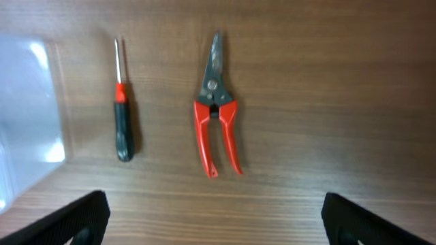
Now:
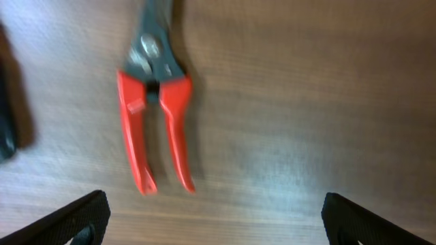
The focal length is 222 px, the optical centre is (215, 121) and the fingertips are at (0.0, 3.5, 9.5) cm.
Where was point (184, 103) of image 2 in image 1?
[234, 117]
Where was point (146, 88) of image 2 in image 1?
[211, 109]
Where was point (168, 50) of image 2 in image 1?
[222, 85]
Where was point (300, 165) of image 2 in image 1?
[316, 154]
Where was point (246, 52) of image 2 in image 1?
[268, 81]
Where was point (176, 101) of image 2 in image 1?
[228, 116]
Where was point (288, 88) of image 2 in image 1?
[299, 101]
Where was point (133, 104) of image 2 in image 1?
[203, 120]
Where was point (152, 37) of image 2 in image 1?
[212, 79]
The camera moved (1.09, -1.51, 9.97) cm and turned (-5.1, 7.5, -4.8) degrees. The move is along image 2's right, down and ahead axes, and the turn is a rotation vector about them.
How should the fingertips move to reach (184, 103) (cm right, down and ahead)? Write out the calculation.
Same point in image 1: (234, 117)
Lens distortion: small
Corrected for the turn = (234, 117) rotated by (5.1, -7.5, 4.8) degrees = (206, 98)
Parallax in x = 206 - 184 = 22 px
Pixels from centre = 206 - 215 = -9 px
Depth = (focal length × move right - pixels from centre × move ahead) / parallax = (222 × 1.09 - (-9) × 9.97) / 22 = (241.98 - (-89.73)) / 22 = 331.71 / 22 = 15.1 cm
Right of the camera = (x - centre x) × depth / focal length = (184 - 215) × 15.1 / 222 = -2.1 cm
Down from the camera = (y - centre y) × depth / focal length = (103 - 121) × 15.1 / 222 = -1.2 cm
From the fingertips = (right, down, depth) - fingertips = (-2.1, -1.2, 15.1) - (0.0, 3.5, 9.5) = (-2.1, -4.7, 5.6) cm
Between the fingers? no
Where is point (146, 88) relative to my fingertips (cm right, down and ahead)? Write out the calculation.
Same point in image 1: (211, 109)
Lens distortion: small
Corrected for the turn = (211, 109) rotated by (5.1, -7.5, 4.8) degrees = (183, 87)
Parallax in x = 183 - 146 = 37 px
Pixels from centre = 183 - 215 = -32 px
Depth = (focal length × move right - pixels from centre × move ahead) / parallax = (222 × 1.09 - (-32) × 9.97) / 37 = (241.98 - (-319.04)) / 37 = 561.02 / 37 = 15.2 cm
Right of the camera = (x - centre x) × depth / focal length = (146 - 215) × 15.2 / 222 = -4.7 cm
Down from the camera = (y - centre y) × depth / focal length = (88 - 121) × 15.2 / 222 = -2.3 cm
From the fingertips = (right, down, depth) - fingertips = (-4.7, -2.3, 15.2) - (0.0, 3.5, 9.5) = (-4.7, -5.8, 5.7) cm
Between the fingers? no
